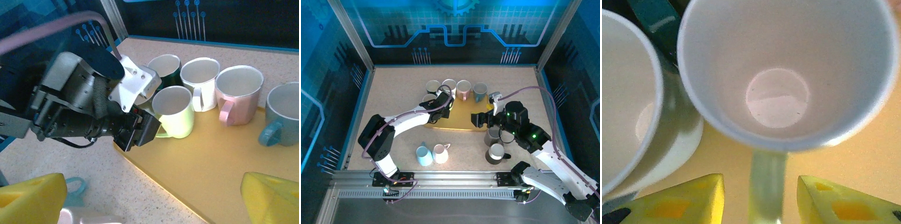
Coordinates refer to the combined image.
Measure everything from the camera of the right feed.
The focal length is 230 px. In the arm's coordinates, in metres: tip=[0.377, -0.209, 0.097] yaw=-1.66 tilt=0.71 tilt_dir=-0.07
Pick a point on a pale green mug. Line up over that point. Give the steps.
Pale green mug: at (784, 79)
Spot straight below the gripper: (759, 187)
Gap right in the image ~ 0.017 m
Gap up in the image ~ 0.070 m
Image right, in the arm's axes = (cos(yaw), sin(yaw)) = (cos(-1.66), sin(-1.66)) = (-0.089, -0.996)
Image up, in the arm's axes = (-sin(yaw), cos(yaw)) = (0.996, -0.089)
Move = gap right * image right + gap up * image up = 0.017 * (-0.089, -0.996) + 0.070 * (0.996, -0.089) = (0.068, -0.023) m
New position = tip + move = (0.377, -0.209) + (0.068, -0.023) = (0.445, -0.232) m
Distance to move = sqrt(0.068**2 + (-0.023)**2) = 0.072 m
Lined up already (within 0.02 m)? 0.072 >= 0.02, so no
